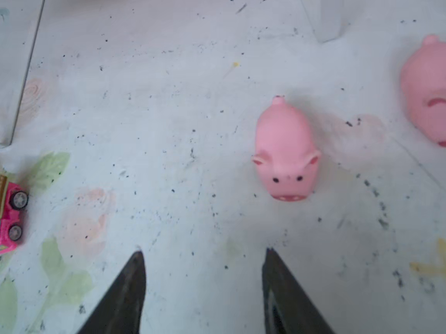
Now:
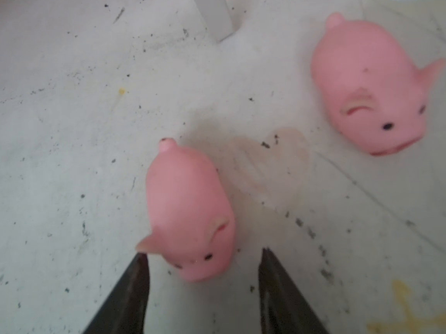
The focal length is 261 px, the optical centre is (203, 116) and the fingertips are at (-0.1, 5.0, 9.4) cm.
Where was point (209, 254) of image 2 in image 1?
[301, 176]
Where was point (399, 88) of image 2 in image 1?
out of view
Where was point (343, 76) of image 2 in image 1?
[429, 79]
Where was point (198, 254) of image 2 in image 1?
[293, 173]
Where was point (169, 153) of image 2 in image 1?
[280, 105]
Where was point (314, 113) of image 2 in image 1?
[395, 109]
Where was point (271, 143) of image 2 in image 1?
[354, 123]
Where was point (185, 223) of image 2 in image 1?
[287, 150]
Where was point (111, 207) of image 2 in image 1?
[215, 143]
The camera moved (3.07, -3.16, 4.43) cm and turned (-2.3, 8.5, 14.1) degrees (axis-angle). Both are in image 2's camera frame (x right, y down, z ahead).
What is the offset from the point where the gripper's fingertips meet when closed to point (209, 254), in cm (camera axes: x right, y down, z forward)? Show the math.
Same point in image 1: (301, 176)
Lens distortion: small
With the camera's turn undone = (301, 176) rotated by (2.3, -8.5, -14.1) degrees = (268, 143)
Shift in y = 143 − 254 = -111 px
Pixels from centre = 143 − 116 = 27 px
Depth = (focal length × move down − pixels from centre × move ahead) / shift = (261 × (-3.16) − 27 × 4.43) / (-111) = (-824.76 − 119.61) / (-111) = -944.37 / (-111) = 8.5 cm
Right of the camera ≈ 0.2 cm
Down from the camera ≈ 4.2 cm
From the fingertips = (right, down, depth) − fingertips = (0.2, 4.2, 8.5) − (-0.1, 5.0, 9.4) = (0.3, -0.8, -0.9) cm
Would closing now pinch that exact spot? maybe
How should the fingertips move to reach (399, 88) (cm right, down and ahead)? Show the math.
Same point in image 1: out of view, so can't triangulate
Depth by eye ≈ 8.2 cm
Right of the camera = (x − centre x) × depth / focal length = (399 − 203) × 8.2 / 261 = 6.2 cm
Down from the camera = (y − centre y) × depth / focal length = (88 − 116) × 8.2 / 261 = -0.9 cm
From the fingertips = (right, down, depth) − fingertips = (6.2, -0.9, 8.2) − (-0.1, 5.0, 9.4) = (6.3, -5.9, -1.2) cm
Would closing now pinch that exact spot? no
